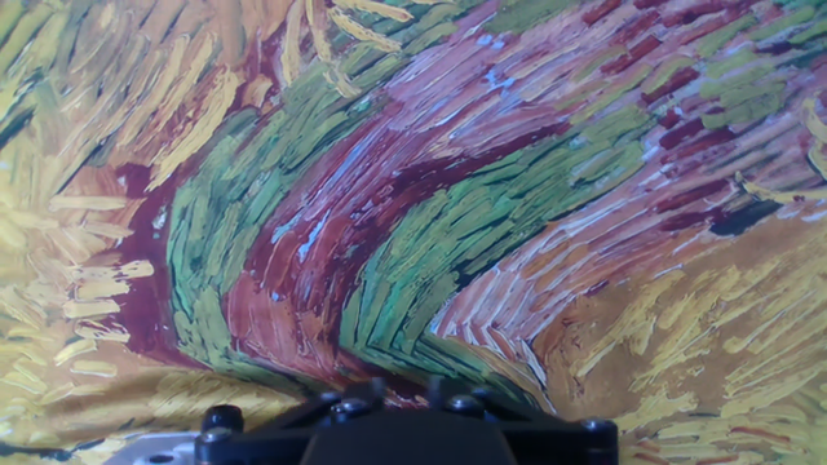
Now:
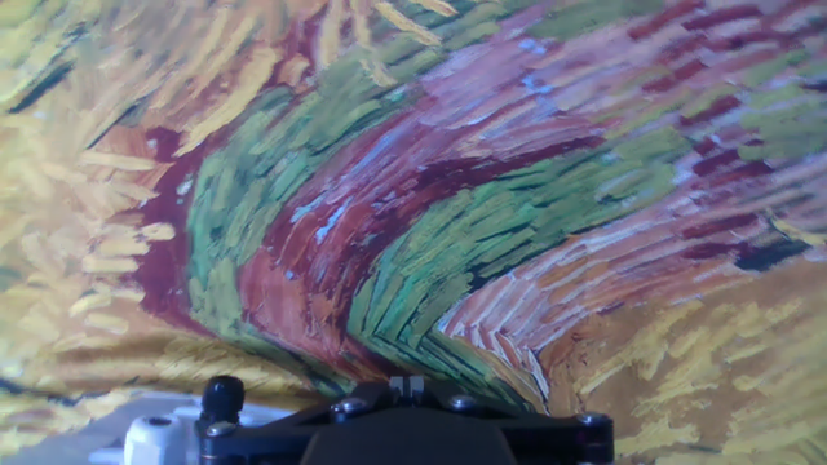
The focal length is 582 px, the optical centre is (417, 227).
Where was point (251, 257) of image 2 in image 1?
[234, 283]
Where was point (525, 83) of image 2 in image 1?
[487, 78]
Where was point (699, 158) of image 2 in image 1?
[665, 131]
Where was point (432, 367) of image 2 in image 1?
[428, 370]
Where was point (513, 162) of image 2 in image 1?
[485, 157]
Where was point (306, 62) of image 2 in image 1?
[269, 82]
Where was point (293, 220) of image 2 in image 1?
[274, 240]
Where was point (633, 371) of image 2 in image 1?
[625, 347]
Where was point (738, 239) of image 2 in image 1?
[711, 206]
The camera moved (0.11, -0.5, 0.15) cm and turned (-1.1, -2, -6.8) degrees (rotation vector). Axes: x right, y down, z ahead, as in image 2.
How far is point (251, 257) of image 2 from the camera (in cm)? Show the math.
In image 1: (234, 283)
Lens distortion: small
Corrected for the turn = (234, 283) rotated by (1.1, 2, 6.8) degrees = (252, 251)
Shift in y = 251 - 257 = -6 px, too small to triangulate
Depth by eye ~ 43.2 cm
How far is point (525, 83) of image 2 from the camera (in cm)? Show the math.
In image 1: (487, 78)
Lens distortion: small
Corrected for the turn = (487, 78) rotated by (1.1, 2, 6.8) degrees = (526, 76)
Shift in y = 76 - 83 = -7 px, too small to triangulate
Depth by eye ~ 42.0 cm
